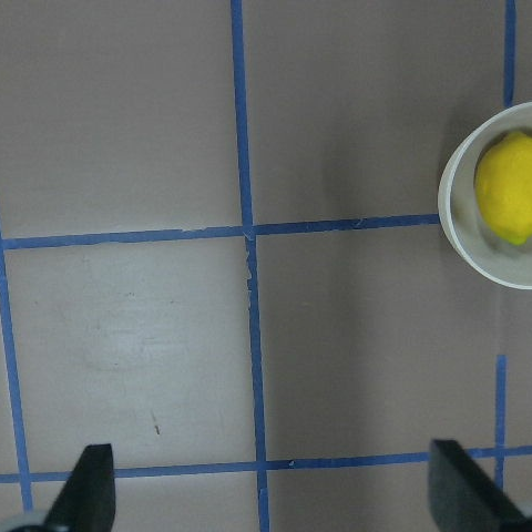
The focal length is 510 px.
- What lateral offset separates the lemon at (519,172) from the gripper's fingertips in millimetres?
- right: 224 mm
- How far in the gripper's pointing direction does the lemon at (519,172) lie beyond the fingertips in millimetres?
- ~276 mm
- What is the up/down distance the TCP must travel in the tool frame to align with the lemon at (519,172) in millimetres?
- up: 106 mm
